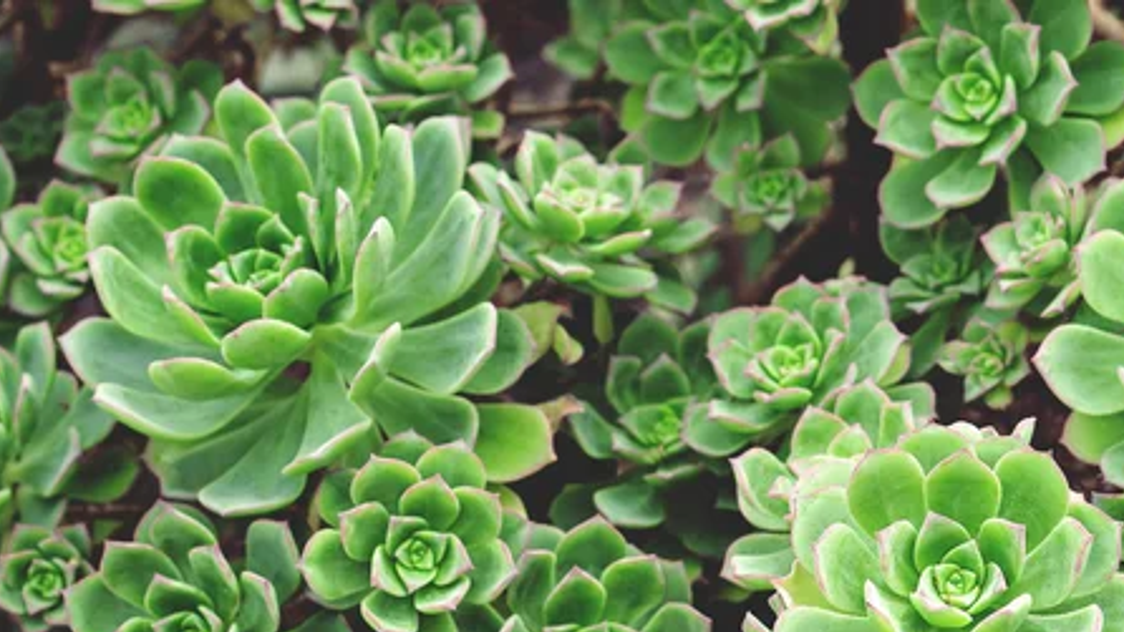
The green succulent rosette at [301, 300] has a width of 13.5 cm.
